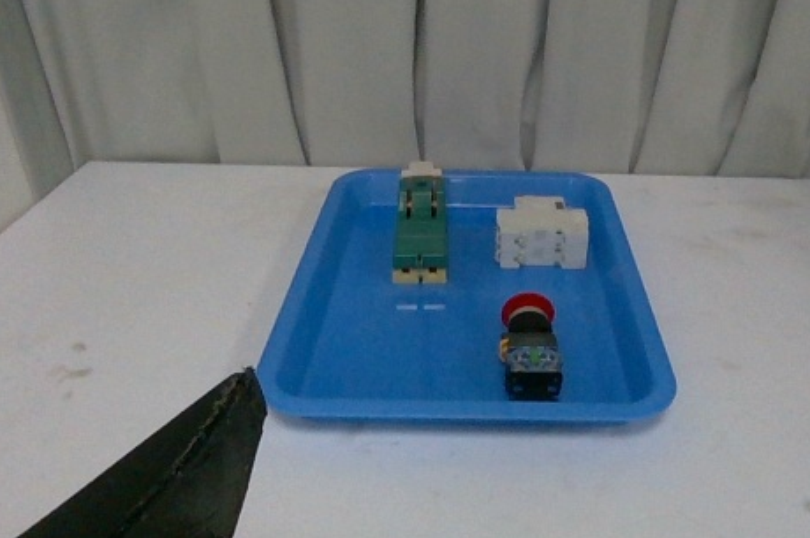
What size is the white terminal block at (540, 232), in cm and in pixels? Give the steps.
Physical size ≈ 7.4 cm
Edges: (497, 232), (587, 232)
Size in pixels = 587 - 497 = 90 px
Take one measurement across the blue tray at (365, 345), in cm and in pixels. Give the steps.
Physical size ≈ 25.8 cm
Edges: (287, 293), (646, 300)
Size in pixels = √((646 - 287)² + (300 - 293)²) = 359 px
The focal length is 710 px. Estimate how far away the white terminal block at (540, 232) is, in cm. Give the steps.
Depth = focal length × physical size / size in pixels = 710 × 7.4 / 90 = 58.4 cm
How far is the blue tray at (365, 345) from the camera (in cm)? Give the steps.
Depth = focal length × physical size / size in pixels = 710 × 25.8 / 359 = 51.0 cm
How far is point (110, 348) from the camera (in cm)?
49.8
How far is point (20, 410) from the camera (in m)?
0.447
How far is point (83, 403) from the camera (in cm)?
45.3
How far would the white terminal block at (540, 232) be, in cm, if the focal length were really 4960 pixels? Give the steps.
Depth = focal length × physical size / size in pixels = 4960 × 7.4 / 90 = 407.8 cm
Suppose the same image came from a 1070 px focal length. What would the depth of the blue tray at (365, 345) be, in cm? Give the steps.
Depth = focal length × physical size / size in pixels = 1070 × 25.8 / 359 = 76.9 cm
